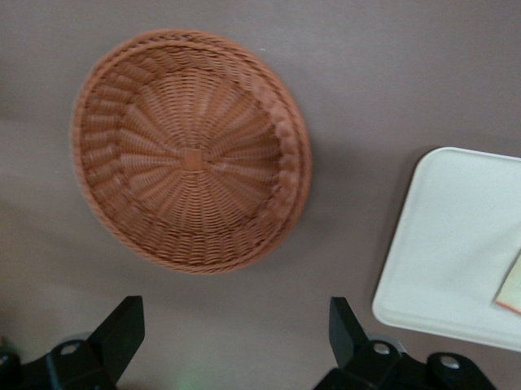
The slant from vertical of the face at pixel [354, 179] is 90 degrees.
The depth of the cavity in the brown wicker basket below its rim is 1.7 in.
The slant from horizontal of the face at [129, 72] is 61 degrees.
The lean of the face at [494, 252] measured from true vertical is 90 degrees.
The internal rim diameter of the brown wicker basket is 10.8 in.
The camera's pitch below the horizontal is 70 degrees.
